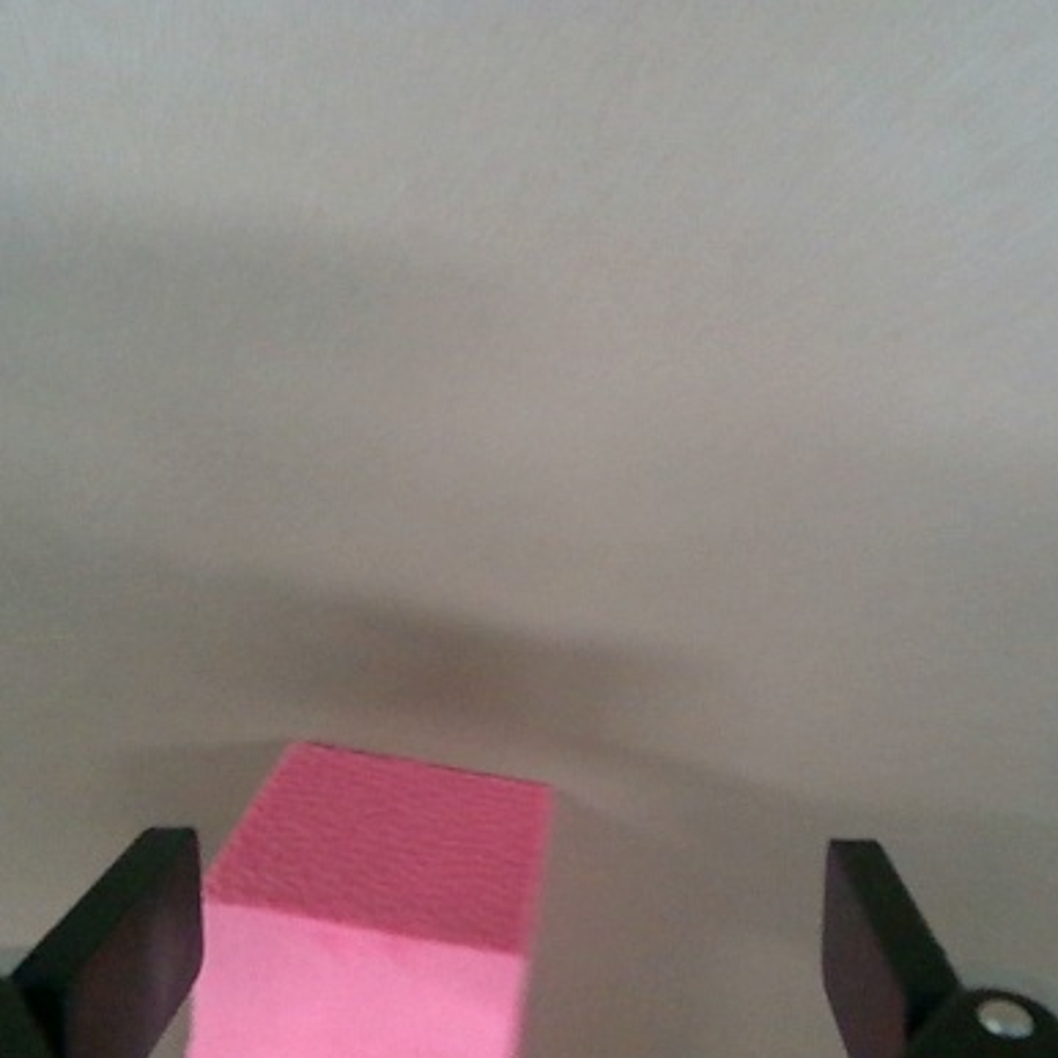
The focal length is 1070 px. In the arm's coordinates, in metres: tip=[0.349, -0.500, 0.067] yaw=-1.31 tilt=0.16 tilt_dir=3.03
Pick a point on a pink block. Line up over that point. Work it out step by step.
Pink block: pixel (374, 883)
Spot straight below the gripper: (554, 692)
Gap right in the picture: about -0.031 m
Gap up in the picture: about -0.021 m
Picture right, in the arm's axes = (cos(yaw), sin(yaw)) = (cos(-1.31), sin(-1.31)) = (0.258, -0.966)
Picture up, in the arm's axes = (-sin(yaw), cos(yaw)) = (0.966, 0.258)
Move = gap right * picture right + gap up * picture up = -0.031 * (0.258, -0.966) + (-0.021) * (0.966, 0.258) = (-0.028, 0.025) m
Target = tip + move = (0.349, -0.500) + (-0.028, 0.025) = (0.321, -0.475) m
Distance to move = sqrt((-0.028)^2 + 0.025^2) = 0.038 m
Lined up before the move (within 0.02 m)? 0.038 >= 0.02, so no
